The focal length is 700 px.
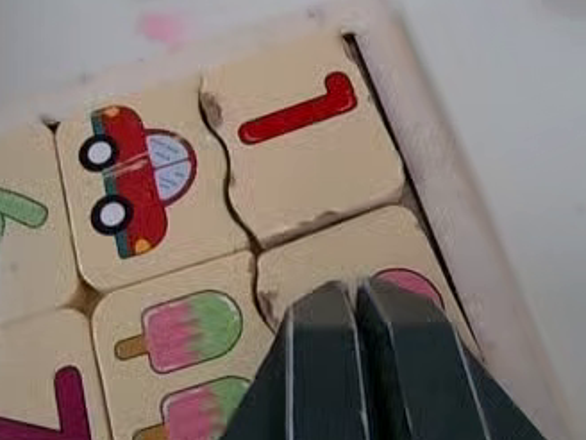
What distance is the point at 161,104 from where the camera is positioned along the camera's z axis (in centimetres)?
12.3

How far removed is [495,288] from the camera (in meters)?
0.106

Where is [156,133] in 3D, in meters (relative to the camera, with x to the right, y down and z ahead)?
(-0.024, -0.015, 0.121)

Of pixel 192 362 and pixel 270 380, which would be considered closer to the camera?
pixel 270 380

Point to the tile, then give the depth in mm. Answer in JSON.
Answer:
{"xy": [413, 258], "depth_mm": 108}

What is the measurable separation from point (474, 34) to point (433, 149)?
0.083 feet

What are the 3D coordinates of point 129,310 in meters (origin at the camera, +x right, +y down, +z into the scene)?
(-0.026, 0.014, 0.109)

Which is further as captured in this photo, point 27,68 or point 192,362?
point 27,68

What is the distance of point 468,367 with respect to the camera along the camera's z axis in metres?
0.076

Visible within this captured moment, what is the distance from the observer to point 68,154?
122 mm

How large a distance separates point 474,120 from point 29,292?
3.11 inches

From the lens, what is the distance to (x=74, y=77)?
13.1 centimetres

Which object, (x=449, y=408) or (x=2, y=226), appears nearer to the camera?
(x=449, y=408)

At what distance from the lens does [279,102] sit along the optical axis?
0.120 metres

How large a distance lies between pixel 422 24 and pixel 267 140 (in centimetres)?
3.7

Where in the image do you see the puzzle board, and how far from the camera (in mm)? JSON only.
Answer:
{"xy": [436, 165], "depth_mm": 115}

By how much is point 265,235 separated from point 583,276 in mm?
50

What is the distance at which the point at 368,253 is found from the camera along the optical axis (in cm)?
10.9

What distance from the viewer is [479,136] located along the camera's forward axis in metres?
0.118
